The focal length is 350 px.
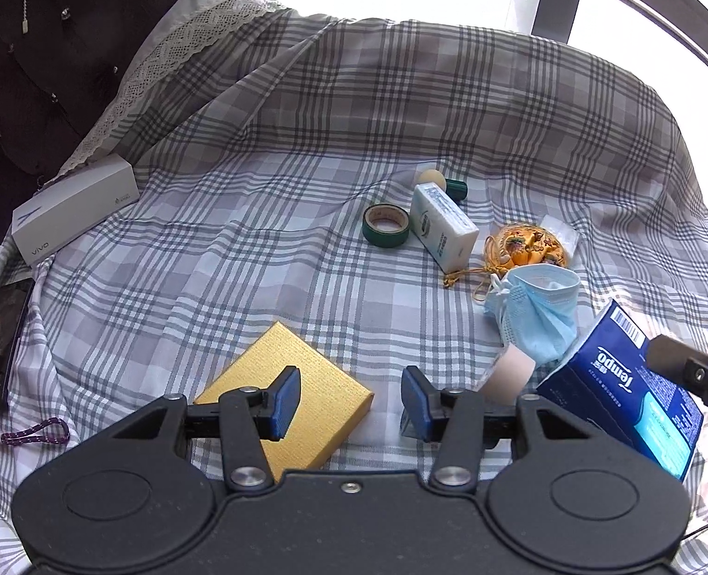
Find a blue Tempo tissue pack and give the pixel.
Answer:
(628, 394)

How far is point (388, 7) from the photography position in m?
0.397

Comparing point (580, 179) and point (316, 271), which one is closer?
point (316, 271)

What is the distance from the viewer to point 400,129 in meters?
0.411

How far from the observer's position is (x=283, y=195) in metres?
0.376

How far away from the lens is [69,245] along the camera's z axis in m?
0.321

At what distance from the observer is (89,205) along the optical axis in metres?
0.327

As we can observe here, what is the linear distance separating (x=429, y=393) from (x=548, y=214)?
0.392m

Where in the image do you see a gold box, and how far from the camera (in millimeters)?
(324, 396), 210 millimeters

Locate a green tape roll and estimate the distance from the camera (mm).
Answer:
(386, 224), 355 mm

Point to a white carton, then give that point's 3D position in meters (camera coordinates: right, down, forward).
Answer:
[442, 229], at (0.078, -0.051, 0.298)

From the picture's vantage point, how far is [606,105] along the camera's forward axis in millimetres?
340

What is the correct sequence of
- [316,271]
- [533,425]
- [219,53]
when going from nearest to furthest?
[533,425] < [316,271] < [219,53]

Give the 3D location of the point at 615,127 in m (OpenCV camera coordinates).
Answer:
(0.374, -0.232, 0.351)

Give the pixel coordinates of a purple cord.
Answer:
(27, 431)

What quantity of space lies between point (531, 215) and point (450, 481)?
41.2 centimetres

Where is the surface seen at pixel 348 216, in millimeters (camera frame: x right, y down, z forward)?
(-5, -72, 348)

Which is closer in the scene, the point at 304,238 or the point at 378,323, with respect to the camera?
the point at 378,323

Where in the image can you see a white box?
[70,213]

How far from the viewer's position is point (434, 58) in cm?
35.4

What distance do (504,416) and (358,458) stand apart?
15.6 cm

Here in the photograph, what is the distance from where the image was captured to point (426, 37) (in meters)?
0.343

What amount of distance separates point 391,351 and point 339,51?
37.2cm
